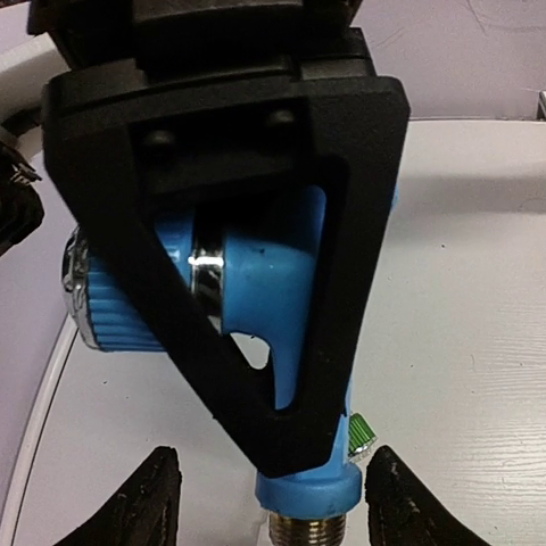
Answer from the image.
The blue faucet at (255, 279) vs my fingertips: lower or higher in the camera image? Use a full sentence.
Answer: The blue faucet at (255, 279) is higher in the camera image.
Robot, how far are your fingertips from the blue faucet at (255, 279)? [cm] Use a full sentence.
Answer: The distance separating the blue faucet at (255, 279) from the fingertips is 5.4 centimeters.
